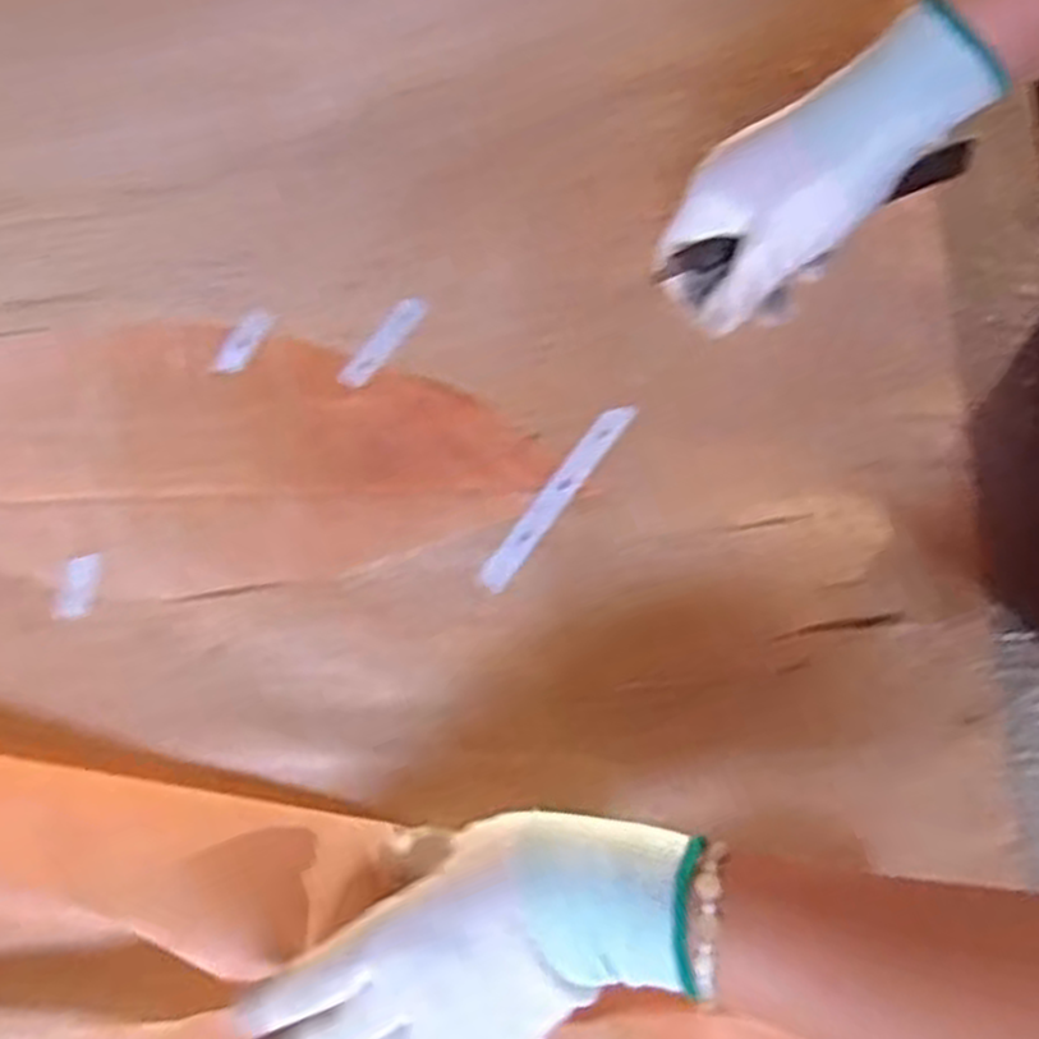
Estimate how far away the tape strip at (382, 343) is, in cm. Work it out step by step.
Edges: (421, 300), (346, 387)
Physical span ≈ 5.9 cm
Span in pixels = √((421 − 346)² + (387 − 300)²) = 115 px
Focal length ≈ 1020 px
Depth = focal length × physical span ÷ span in pixels = 1020 × 5.9 ÷ 115 = 52.3 cm
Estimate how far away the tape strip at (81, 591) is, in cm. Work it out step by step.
Edges: (86, 554), (70, 620)
Physical span ≈ 3.3 cm
Span in pixels = √((86 − 70)² + (620 − 554)²) = 68 px
Depth = focal length × physical span ÷ span in pixels = 1020 × 3.3 ÷ 68 = 49.5 cm
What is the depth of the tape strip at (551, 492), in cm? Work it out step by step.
Edges: (623, 407), (485, 589)
Physical span ≈ 11.2 cm
Span in pixels = √((623 − 485)² + (589 − 407)²) = 228 px
Depth = focal length × physical span ÷ span in pixels = 1020 × 11.2 ÷ 228 = 50.1 cm
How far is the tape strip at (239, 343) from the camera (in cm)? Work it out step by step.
Edges: (264, 312), (220, 374)
Physical span ≈ 3.9 cm
Span in pixels = √((264 − 220)² + (374 − 312)²) = 76 px
Depth = focal length × physical span ÷ span in pixels = 1020 × 3.9 ÷ 76 = 52.3 cm
